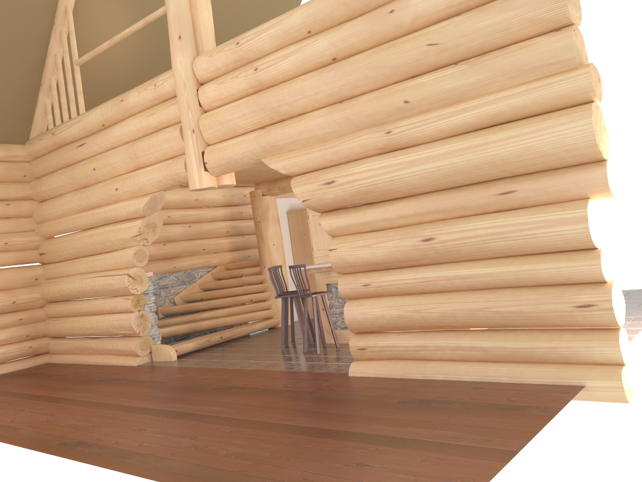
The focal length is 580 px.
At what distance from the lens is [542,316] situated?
539 cm

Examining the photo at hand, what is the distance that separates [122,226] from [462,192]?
6.20 m

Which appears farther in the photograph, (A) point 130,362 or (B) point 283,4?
(B) point 283,4

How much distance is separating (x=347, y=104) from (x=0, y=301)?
320 inches

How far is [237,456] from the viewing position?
4.57 metres

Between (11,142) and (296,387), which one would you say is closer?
(296,387)

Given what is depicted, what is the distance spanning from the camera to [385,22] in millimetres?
6292

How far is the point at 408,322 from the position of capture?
6.31 metres

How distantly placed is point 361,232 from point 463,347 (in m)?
1.76

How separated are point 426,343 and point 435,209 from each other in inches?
56.1

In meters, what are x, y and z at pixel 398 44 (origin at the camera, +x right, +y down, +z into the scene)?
(0.82, -2.08, 6.16)

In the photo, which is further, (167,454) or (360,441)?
(167,454)

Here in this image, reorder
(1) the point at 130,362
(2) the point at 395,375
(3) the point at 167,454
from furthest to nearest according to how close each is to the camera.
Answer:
(1) the point at 130,362
(2) the point at 395,375
(3) the point at 167,454

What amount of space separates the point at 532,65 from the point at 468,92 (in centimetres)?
65

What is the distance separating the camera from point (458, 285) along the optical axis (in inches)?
234

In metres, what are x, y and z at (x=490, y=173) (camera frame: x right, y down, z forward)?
(1.64, -0.66, 5.65)

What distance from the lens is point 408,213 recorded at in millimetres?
6317

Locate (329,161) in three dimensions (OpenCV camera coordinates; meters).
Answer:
(0.10, -0.95, 6.92)

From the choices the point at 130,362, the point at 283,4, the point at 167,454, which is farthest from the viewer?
the point at 283,4

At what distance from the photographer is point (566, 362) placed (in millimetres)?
5356

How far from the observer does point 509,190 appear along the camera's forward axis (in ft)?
18.4

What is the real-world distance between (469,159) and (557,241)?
1129mm

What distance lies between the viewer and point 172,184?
29.1ft
